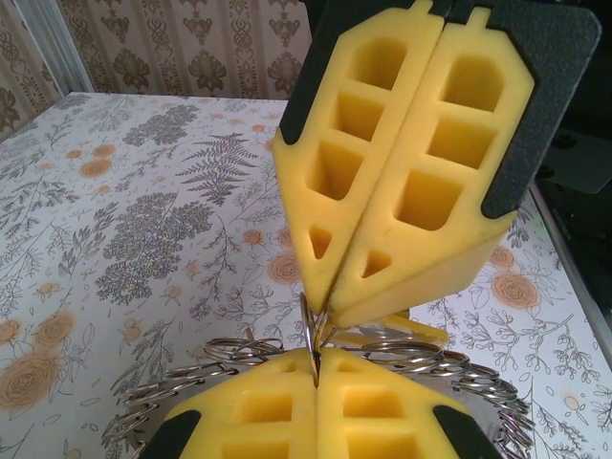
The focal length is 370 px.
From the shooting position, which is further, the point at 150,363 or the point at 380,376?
the point at 150,363

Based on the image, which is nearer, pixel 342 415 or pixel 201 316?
pixel 342 415

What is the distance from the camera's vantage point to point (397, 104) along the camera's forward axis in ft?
0.238

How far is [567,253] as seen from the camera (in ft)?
1.166

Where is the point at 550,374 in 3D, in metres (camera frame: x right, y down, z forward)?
(0.178, 0.106, 0.272)

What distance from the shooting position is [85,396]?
10.51 inches

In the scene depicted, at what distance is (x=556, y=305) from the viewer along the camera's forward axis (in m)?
0.314

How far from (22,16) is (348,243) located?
77.1 cm

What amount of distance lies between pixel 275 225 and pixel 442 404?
0.336m

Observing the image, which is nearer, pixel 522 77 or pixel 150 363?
pixel 522 77

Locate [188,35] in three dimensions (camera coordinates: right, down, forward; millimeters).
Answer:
(-198, -319, 607)

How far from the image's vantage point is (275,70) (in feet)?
2.056

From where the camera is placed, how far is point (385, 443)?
60 mm

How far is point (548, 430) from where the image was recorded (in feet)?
0.803

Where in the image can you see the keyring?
(234, 349)

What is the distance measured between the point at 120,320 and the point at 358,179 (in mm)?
305

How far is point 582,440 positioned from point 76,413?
341mm

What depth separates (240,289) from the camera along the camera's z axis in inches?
13.16
